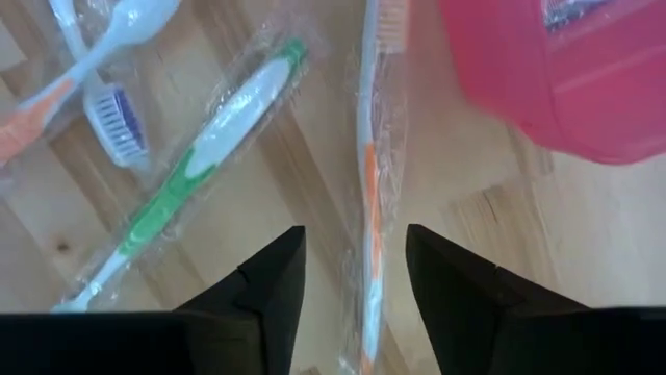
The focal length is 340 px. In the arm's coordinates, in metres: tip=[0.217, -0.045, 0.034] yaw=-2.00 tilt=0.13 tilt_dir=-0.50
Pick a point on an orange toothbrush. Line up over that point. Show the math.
Orange toothbrush: at (368, 177)
Spot straight below the gripper: (353, 203)
Error right in the image ≈ 0.007 m
Error up in the image ≈ 0.012 m
Image right, in the arm's axes = (cos(yaw), sin(yaw)) = (cos(-2.00), sin(-2.00)) = (-0.416, -0.909)
Image up, in the arm's axes = (-sin(yaw), cos(yaw)) = (0.909, -0.416)
Move = error right × image right + error up × image up = 0.007 × (-0.416, -0.909) + 0.012 × (0.909, -0.416) = (0.008, -0.011) m
New position = tip + move = (0.217, -0.045) + (0.008, -0.011) = (0.225, -0.056) m
Length of the move = √(0.008² + (-0.011)²) = 0.014 m
Lined up before moving (within 0.02 m)? 0.014 < 0.02, so yes
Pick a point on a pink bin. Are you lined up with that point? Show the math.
Pink bin: at (567, 78)
Spot straight below the gripper: (353, 203)
Error right in the image ≈ 0.089 m
Error up in the image ≈ 0.055 m
Image right, in the arm's axes = (cos(yaw), sin(yaw)) = (cos(-2.00), sin(-2.00)) = (-0.416, -0.909)
Image up, in the arm's axes = (-sin(yaw), cos(yaw)) = (0.909, -0.416)
Move = error right × image right + error up × image up = 0.089 × (-0.416, -0.909) + 0.055 × (0.909, -0.416) = (0.013, -0.104) m
New position = tip + move = (0.217, -0.045) + (0.013, -0.104) = (0.230, -0.149) m
Length of the move = √(0.013² + (-0.104)²) = 0.105 m
Lined up (within 0.02 m)? 0.105 ≥ 0.02, so no
